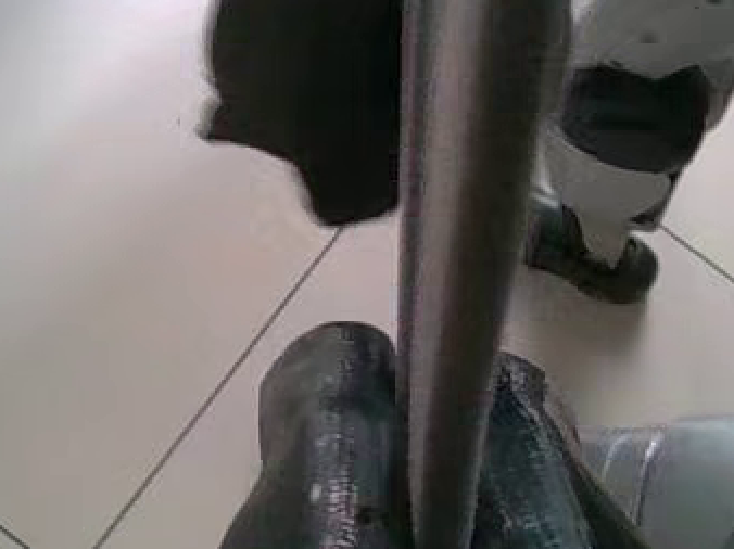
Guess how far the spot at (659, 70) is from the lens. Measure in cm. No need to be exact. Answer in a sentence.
The spot at (659, 70) appears at a camera distance of 43 cm.
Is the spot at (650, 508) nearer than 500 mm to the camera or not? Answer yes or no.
Yes.
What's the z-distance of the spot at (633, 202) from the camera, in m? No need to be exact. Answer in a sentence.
From where the picture was taken, the spot at (633, 202) is about 0.57 m away.
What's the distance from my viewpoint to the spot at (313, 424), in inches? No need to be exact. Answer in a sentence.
The distance between the lens and the spot at (313, 424) is 3 in.
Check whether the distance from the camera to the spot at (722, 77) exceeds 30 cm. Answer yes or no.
Yes.
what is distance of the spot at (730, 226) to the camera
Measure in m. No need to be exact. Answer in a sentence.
The z-distance from the camera to the spot at (730, 226) is 0.86 m.
